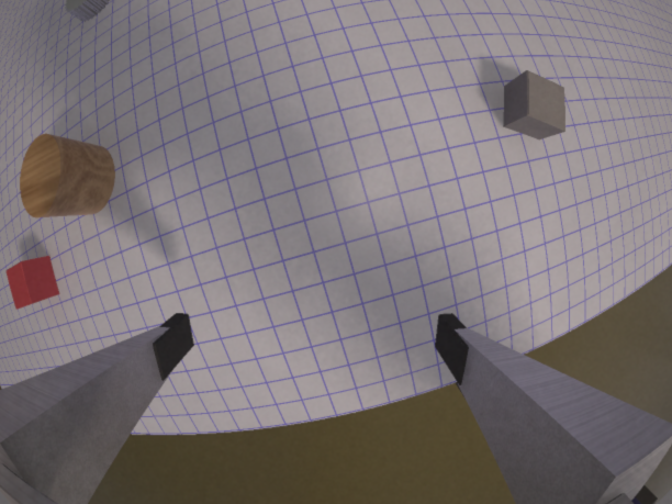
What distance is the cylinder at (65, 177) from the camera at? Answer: 117 millimeters
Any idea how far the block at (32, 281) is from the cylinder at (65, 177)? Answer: 108 millimeters
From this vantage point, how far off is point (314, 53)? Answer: 154 millimeters
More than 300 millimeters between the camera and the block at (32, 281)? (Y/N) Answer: N
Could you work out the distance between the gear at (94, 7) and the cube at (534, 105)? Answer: 335 millimeters
